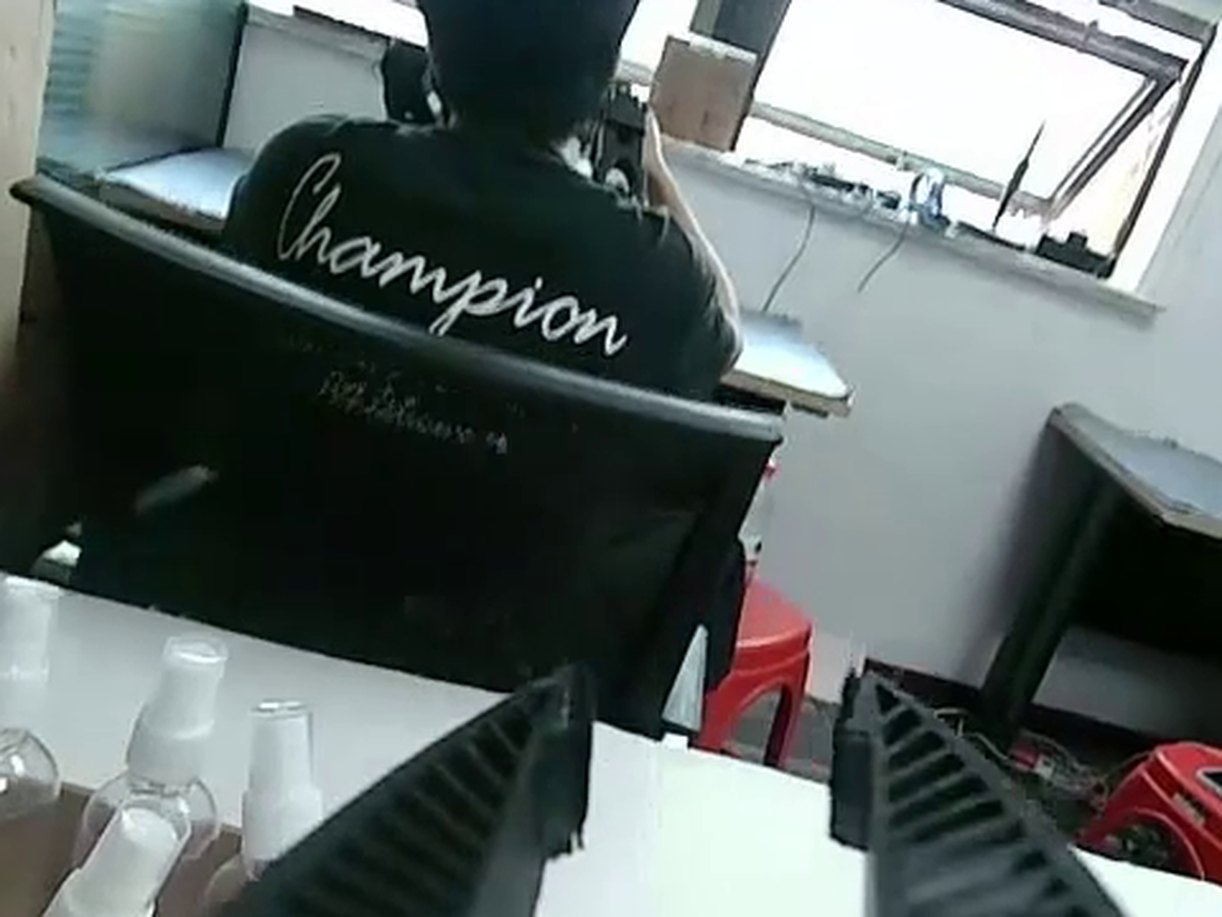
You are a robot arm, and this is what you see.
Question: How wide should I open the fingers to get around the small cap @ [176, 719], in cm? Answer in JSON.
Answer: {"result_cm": 1.8}

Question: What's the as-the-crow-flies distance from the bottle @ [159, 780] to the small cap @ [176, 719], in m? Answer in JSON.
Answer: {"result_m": 0.021}

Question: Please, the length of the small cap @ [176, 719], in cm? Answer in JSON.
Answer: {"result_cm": 4.3}

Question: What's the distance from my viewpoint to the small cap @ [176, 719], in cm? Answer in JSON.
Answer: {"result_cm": 33.4}

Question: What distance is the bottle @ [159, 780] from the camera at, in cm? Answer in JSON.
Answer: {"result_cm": 34.0}

